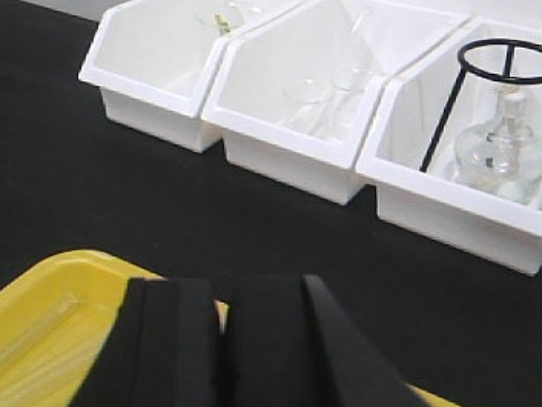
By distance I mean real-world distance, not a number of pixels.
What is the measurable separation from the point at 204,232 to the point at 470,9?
345mm

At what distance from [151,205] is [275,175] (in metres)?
0.116

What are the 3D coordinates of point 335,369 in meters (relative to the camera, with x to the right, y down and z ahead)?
(0.007, 0.019, 0.091)

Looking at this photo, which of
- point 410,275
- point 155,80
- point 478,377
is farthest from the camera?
point 155,80

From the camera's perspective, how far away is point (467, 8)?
0.741 metres

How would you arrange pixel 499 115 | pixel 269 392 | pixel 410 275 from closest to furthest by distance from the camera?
pixel 269 392 < pixel 410 275 < pixel 499 115

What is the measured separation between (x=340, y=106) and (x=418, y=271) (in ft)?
0.859

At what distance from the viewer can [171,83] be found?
33.29 inches

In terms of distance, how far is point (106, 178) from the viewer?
69.9 centimetres

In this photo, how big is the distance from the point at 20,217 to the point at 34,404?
21.4 centimetres

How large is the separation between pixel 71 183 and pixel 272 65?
223 mm

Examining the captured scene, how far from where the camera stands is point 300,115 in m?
0.774

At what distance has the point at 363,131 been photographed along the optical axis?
613mm

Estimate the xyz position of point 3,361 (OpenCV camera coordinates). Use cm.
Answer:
(-17.6, 10.4, 50.4)

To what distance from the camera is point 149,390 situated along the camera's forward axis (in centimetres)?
8.9

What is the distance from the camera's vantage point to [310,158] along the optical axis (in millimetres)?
639

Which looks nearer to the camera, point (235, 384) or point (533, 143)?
point (235, 384)

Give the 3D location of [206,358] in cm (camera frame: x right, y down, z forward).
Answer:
(-0.8, 1.9, 9.5)

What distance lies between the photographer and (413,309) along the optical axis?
0.560 m

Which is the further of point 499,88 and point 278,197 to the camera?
point 278,197

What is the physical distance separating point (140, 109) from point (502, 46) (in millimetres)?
343

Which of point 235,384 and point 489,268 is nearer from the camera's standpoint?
point 235,384

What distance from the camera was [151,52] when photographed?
808 mm
